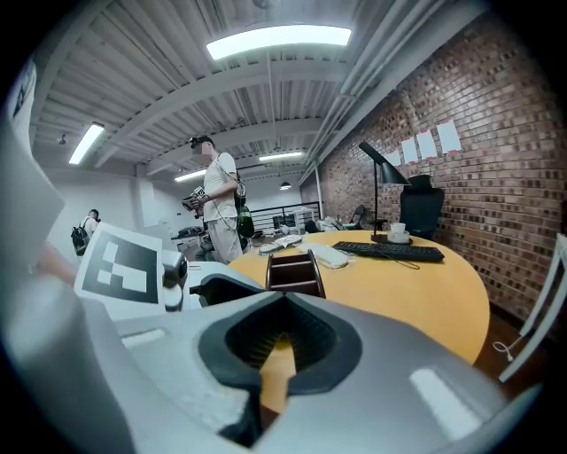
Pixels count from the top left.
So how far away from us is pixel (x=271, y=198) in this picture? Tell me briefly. The camera sees pixel (x=271, y=198) at a depth of 16.6 ft.
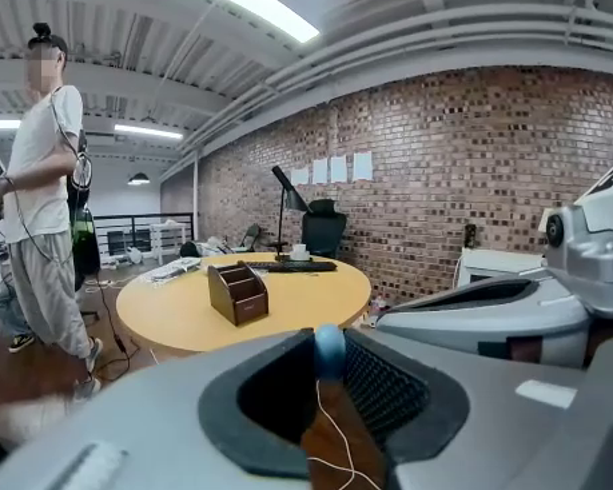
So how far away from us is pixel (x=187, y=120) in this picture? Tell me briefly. The camera sees pixel (x=187, y=120) at a depth of 12.2 ft.
